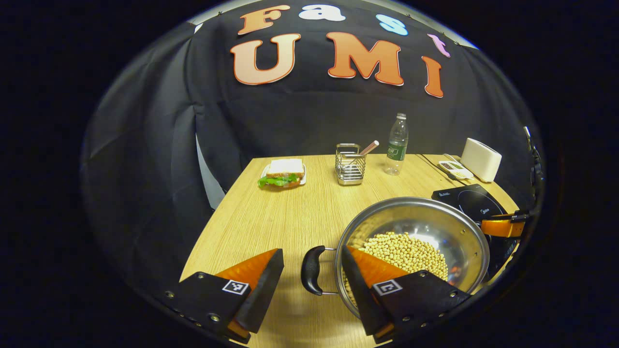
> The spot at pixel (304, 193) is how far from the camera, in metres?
About 0.419 m from the camera.
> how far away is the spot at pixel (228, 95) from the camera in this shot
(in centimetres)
It's 57.4 cm away.
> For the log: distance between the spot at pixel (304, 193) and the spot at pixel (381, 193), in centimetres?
I get 21.7 cm.
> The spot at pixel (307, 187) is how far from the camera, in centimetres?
44.3 cm.
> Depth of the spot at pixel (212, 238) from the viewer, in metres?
Maybe 0.266 m.
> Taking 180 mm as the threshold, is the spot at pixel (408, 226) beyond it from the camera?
Yes
